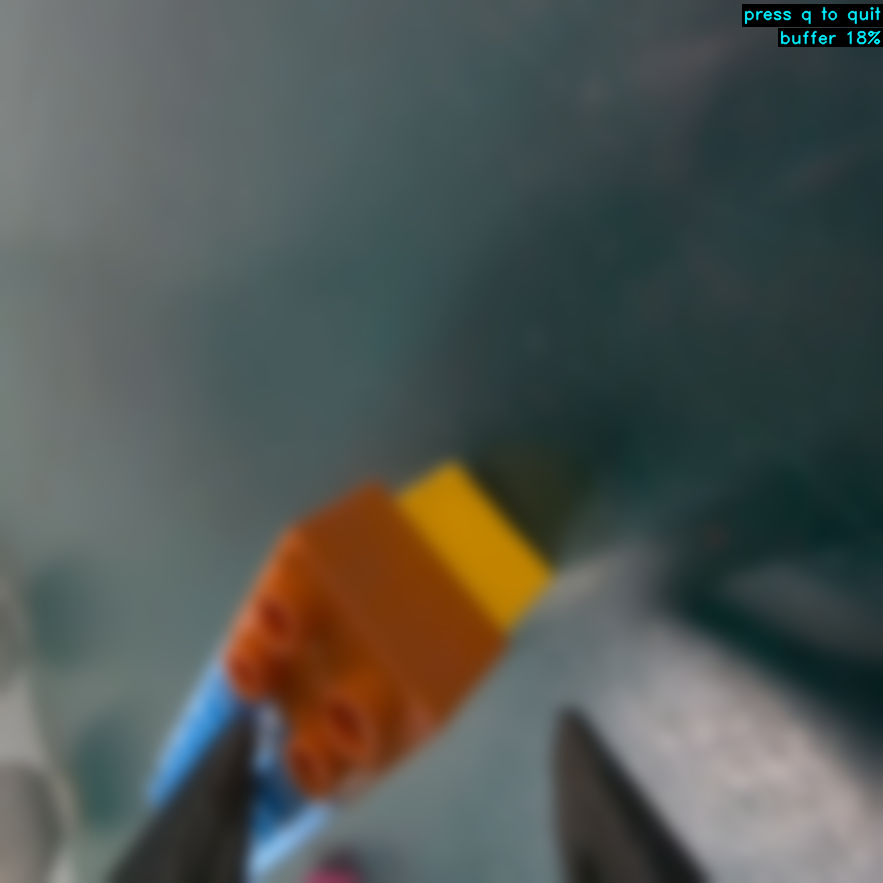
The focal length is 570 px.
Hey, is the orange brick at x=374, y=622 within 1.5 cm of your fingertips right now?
No
